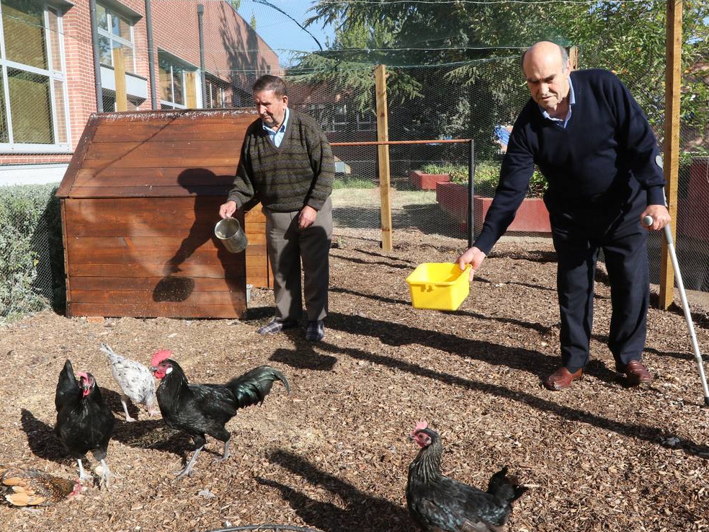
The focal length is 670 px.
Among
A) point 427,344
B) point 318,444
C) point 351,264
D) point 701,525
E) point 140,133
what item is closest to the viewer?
point 701,525

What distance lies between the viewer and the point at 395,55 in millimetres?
12450

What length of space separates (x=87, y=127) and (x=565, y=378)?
513cm

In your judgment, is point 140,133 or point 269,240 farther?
point 140,133

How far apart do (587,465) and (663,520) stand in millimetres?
514

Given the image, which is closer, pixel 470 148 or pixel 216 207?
pixel 216 207

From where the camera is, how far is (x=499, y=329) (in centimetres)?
571

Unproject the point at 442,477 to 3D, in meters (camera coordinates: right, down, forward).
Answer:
(0.33, 0.79, 2.48)

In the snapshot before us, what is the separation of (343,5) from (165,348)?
787 centimetres

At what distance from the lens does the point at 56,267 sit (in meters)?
6.79

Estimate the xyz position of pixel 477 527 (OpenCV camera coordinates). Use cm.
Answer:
(43, 92, 235)

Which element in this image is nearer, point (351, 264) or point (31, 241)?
point (31, 241)

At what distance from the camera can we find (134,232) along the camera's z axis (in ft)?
19.5

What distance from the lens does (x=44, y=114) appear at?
426 inches

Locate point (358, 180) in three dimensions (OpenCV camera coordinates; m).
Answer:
(0.09, -2.37, 18.64)

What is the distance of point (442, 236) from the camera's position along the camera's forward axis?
11.6m

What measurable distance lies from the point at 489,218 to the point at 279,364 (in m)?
1.90

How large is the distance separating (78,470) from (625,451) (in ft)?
9.13

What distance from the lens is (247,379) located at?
3.56 meters

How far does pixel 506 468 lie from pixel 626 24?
288 inches

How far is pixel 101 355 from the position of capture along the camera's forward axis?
5.08 metres

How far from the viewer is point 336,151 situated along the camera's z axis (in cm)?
2154

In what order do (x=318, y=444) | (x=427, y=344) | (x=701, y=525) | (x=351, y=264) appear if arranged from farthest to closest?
(x=351, y=264) → (x=427, y=344) → (x=318, y=444) → (x=701, y=525)
